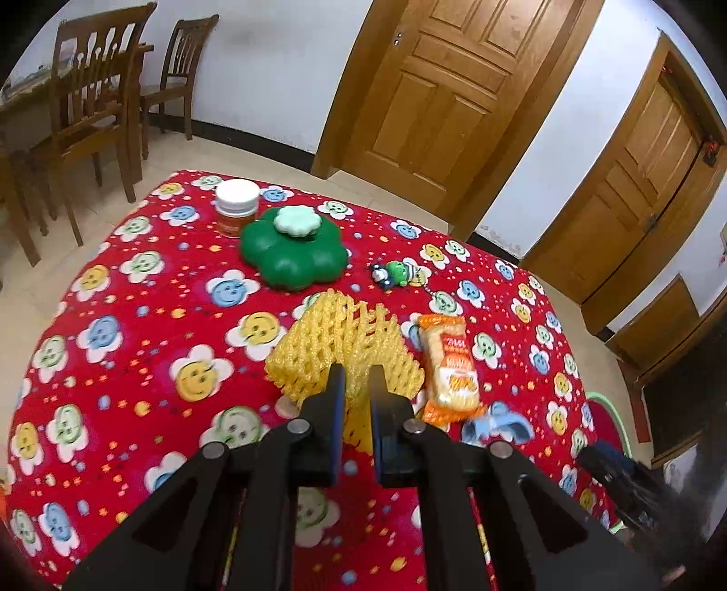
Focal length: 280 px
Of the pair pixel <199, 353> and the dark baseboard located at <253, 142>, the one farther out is the dark baseboard located at <253, 142>.
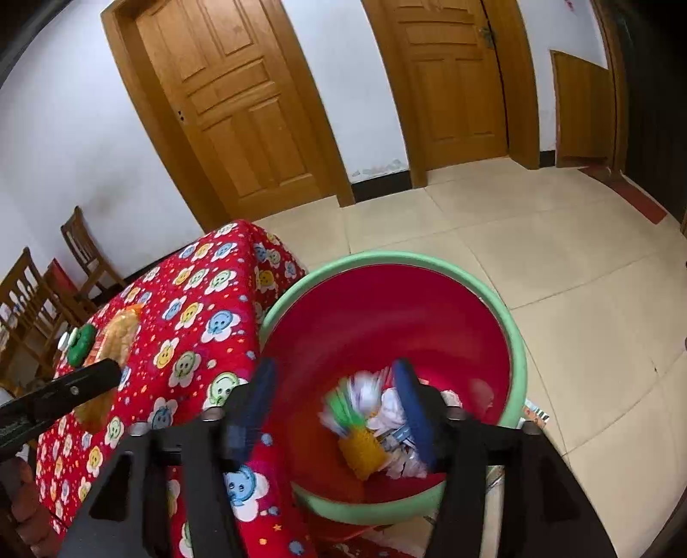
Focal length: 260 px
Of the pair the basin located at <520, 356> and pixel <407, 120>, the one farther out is pixel <407, 120>.
